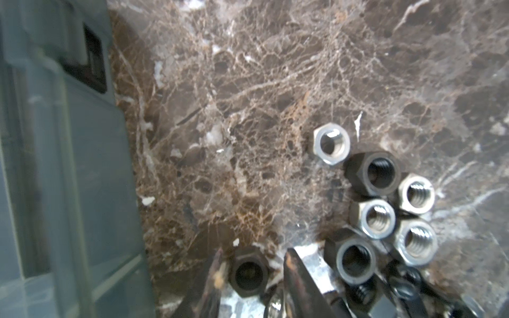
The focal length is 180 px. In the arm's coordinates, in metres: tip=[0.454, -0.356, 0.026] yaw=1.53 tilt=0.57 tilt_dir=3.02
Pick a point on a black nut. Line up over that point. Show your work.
Black nut: at (372, 169)
Spot straight below the gripper: (252, 255)
Offset right in the image ~ 0.072 m
Offset up in the image ~ 0.045 m
Image right, in the arm's axes = (cos(yaw), sin(yaw)) = (cos(1.53), sin(1.53)) = (0.041, 0.999)
Image up, in the arm's axes = (-sin(yaw), cos(yaw)) = (-0.999, 0.041)
Move = offset right * image right + offset up * image up = 0.072 * (0.041, 0.999) + 0.045 * (-0.999, 0.041) = (-0.042, 0.074) m
Goal = tip + move = (0.454, -0.356) + (-0.042, 0.074) = (0.412, -0.282) m
Length of the move = sqrt((-0.042)**2 + 0.074**2) = 0.085 m
Lined up to begin with (within 0.02 m)? 0.085 >= 0.02, so no
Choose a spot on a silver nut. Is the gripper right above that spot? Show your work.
Silver nut: at (372, 213)
Spot straight below the gripper: (252, 255)
Offset right in the image ~ 0.074 m
Offset up in the image ~ 0.019 m
Image right, in the arm's axes = (cos(yaw), sin(yaw)) = (cos(1.53), sin(1.53)) = (0.041, 0.999)
Image up, in the arm's axes = (-sin(yaw), cos(yaw)) = (-0.999, 0.041)
Move = offset right * image right + offset up * image up = 0.074 * (0.041, 0.999) + 0.019 * (-0.999, 0.041) = (-0.016, 0.075) m
Goal = tip + move = (0.454, -0.356) + (-0.016, 0.075) = (0.438, -0.281) m
Length of the move = sqrt((-0.016)**2 + 0.075**2) = 0.077 m
Lined up (within 0.02 m)? 0.077 >= 0.02, so no
